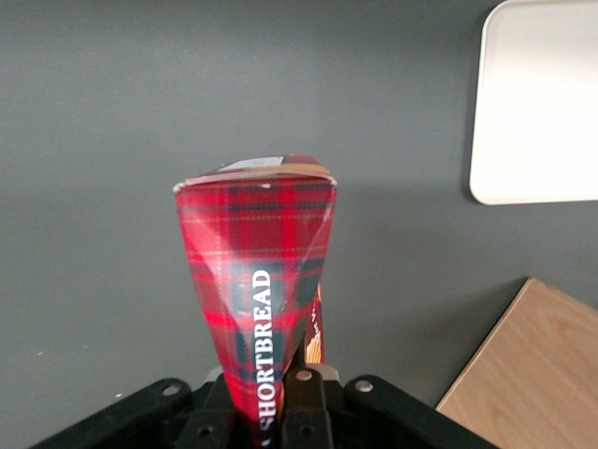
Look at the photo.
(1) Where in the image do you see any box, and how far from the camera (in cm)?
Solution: (259, 280), 10 centimetres
